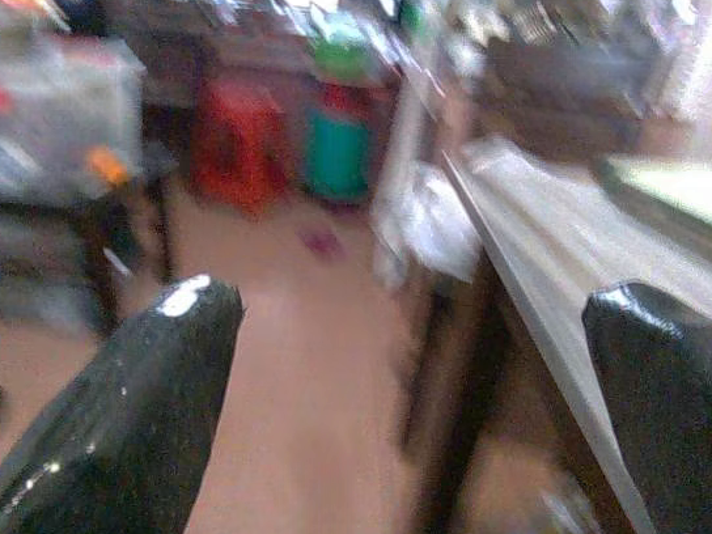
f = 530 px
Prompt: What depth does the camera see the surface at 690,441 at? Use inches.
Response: 2.7 in.

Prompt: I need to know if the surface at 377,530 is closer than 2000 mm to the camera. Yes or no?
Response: Yes.

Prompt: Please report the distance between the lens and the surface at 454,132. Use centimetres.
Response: The surface at 454,132 sits about 118.7 cm away.

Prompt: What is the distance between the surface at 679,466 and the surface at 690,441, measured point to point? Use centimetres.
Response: They're about 0.5 cm apart.

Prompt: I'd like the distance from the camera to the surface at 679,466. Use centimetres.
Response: Roughly 7.2 cm.

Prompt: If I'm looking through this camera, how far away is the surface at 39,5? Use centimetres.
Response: Its depth is about 105.8 cm.

